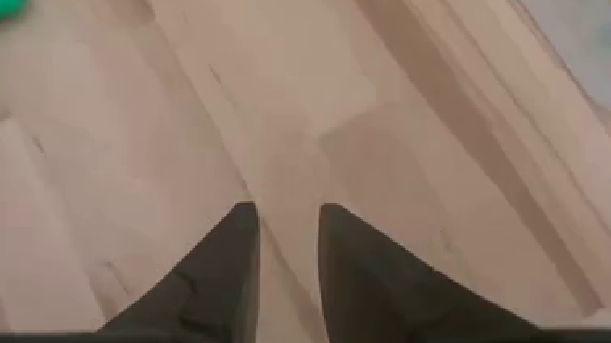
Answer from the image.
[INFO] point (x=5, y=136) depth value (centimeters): 25.5
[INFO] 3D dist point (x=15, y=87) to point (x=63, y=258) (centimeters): 9.5
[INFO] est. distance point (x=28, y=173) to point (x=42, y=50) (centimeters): 6.9
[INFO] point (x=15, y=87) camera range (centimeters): 26.1
